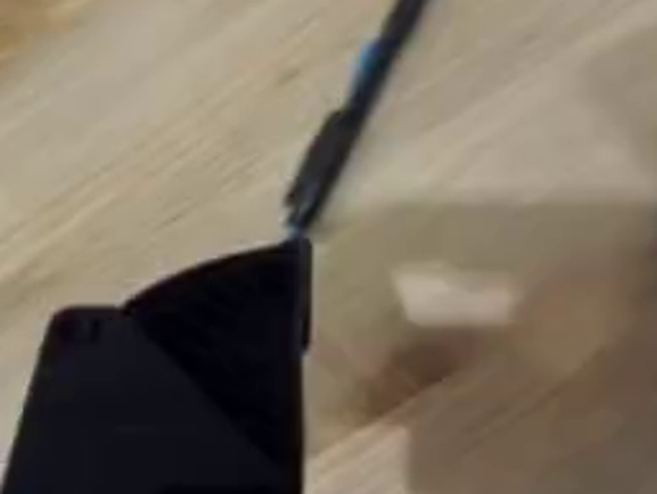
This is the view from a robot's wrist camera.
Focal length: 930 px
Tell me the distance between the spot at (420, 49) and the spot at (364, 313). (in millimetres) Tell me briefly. Approximately 116 mm.
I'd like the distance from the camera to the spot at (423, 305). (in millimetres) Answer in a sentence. Its depth is about 392 mm.
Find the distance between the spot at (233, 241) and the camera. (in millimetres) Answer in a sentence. It's about 406 mm away.
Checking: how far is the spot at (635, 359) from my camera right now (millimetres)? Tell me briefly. Around 378 mm.
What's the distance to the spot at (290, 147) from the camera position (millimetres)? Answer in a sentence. It's roughly 406 mm from the lens.
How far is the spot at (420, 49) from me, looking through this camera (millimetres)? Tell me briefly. Around 402 mm.
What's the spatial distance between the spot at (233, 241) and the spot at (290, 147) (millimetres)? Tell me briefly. Straight line: 48 mm.
